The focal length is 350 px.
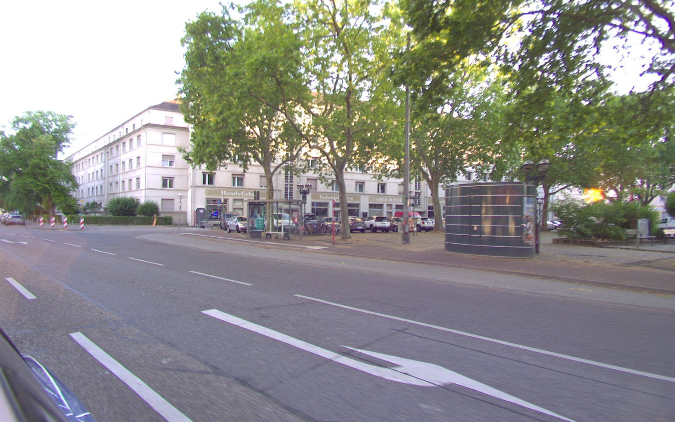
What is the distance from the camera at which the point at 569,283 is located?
906 centimetres

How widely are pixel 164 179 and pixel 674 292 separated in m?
52.2

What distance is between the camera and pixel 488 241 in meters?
13.0

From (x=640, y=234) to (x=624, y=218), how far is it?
317 cm

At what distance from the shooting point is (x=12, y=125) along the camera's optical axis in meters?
50.5

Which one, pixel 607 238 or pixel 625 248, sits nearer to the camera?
pixel 625 248

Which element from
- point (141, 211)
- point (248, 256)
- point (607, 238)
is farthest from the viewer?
point (141, 211)

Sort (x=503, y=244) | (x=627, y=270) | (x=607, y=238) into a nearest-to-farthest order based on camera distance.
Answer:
(x=627, y=270), (x=503, y=244), (x=607, y=238)

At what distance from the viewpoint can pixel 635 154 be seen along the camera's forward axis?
3117cm

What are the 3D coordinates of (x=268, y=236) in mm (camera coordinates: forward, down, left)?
(23158, 1715, 4249)

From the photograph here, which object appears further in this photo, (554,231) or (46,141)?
(46,141)

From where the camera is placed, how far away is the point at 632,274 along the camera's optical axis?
9664mm

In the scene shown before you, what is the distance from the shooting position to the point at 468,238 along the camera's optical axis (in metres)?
13.5

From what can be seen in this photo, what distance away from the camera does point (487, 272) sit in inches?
430

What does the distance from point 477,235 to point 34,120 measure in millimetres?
63680

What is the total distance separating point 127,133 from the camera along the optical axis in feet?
183

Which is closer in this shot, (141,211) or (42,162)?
(141,211)

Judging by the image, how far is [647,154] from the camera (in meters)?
31.1

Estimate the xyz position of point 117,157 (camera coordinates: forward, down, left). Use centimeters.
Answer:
(5942, -864, 3645)

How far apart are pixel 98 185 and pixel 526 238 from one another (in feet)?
249

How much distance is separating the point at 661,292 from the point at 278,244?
15558mm

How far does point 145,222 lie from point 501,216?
40022 millimetres

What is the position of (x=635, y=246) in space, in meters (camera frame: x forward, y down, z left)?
(17.35, 1.77, -15.01)
